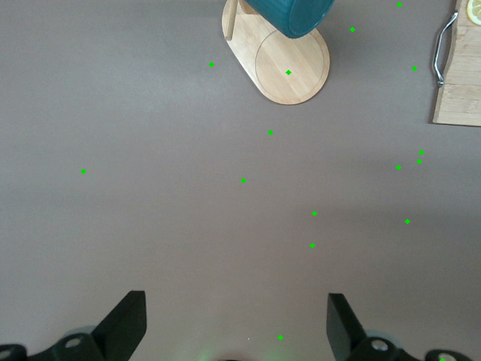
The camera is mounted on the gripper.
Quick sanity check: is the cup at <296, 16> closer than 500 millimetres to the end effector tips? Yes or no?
yes
